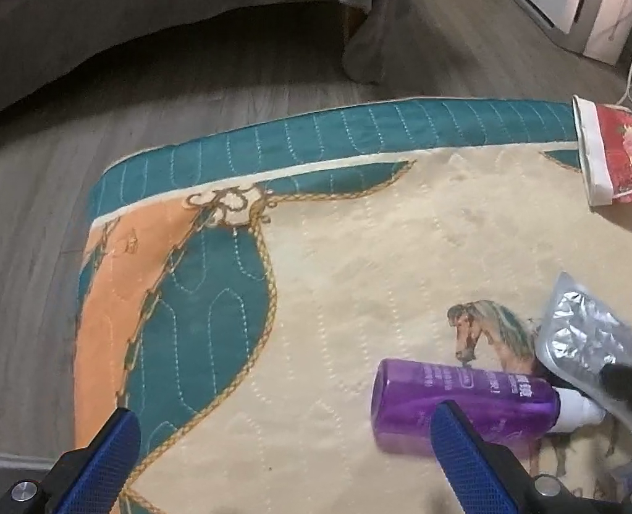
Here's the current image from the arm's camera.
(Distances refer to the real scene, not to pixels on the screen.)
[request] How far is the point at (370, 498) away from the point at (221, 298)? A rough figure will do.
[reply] About 13 cm.
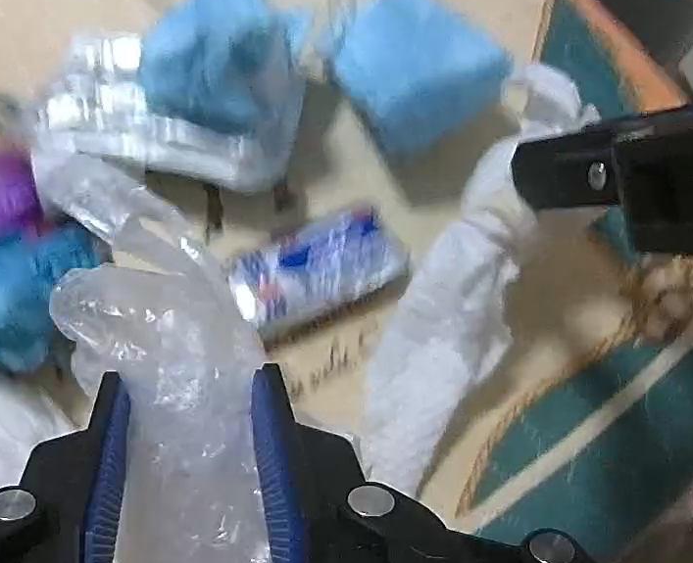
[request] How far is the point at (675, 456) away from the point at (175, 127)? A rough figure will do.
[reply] About 21 cm.
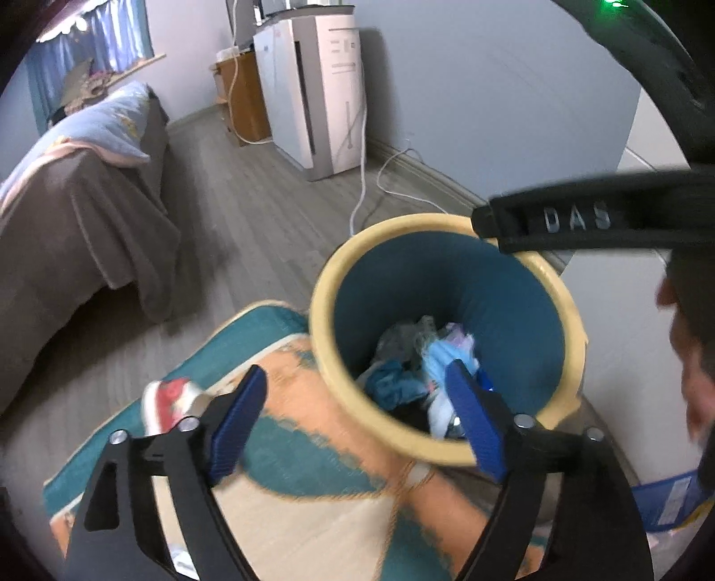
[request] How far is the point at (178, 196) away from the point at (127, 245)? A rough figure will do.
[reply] About 65 cm.
